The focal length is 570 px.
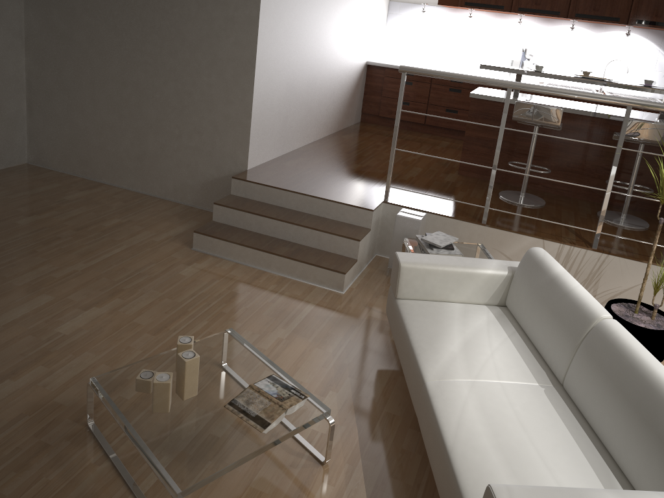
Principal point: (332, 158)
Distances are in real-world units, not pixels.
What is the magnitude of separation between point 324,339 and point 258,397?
102 centimetres

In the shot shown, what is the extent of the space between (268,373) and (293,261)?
1.43 m

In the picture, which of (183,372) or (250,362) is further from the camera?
(250,362)

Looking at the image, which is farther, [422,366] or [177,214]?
[177,214]

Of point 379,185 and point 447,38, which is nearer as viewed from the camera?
point 379,185

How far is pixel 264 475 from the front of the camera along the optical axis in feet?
7.50

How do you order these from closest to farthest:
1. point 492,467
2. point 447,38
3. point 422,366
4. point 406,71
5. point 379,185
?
point 492,467 < point 422,366 < point 406,71 < point 379,185 < point 447,38

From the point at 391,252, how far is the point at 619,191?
228 centimetres

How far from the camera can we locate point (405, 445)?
2534mm

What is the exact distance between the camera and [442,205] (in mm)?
4460

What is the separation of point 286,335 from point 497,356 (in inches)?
48.5

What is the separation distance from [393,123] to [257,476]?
549cm

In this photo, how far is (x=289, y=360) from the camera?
305 centimetres

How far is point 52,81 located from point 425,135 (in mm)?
4199

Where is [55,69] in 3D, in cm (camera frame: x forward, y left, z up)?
(536, 261, 83)

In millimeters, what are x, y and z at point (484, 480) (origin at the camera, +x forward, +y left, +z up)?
(1879, -503, -1068)

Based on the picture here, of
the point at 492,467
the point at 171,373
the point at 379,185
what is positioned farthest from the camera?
the point at 379,185

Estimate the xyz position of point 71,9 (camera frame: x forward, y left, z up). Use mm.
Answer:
(5150, 2361, 1349)

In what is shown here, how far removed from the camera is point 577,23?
22.7ft

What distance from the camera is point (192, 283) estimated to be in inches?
147

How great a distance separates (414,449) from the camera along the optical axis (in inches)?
99.2

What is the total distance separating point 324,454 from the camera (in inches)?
95.7

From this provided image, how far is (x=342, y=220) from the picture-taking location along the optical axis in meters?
4.29
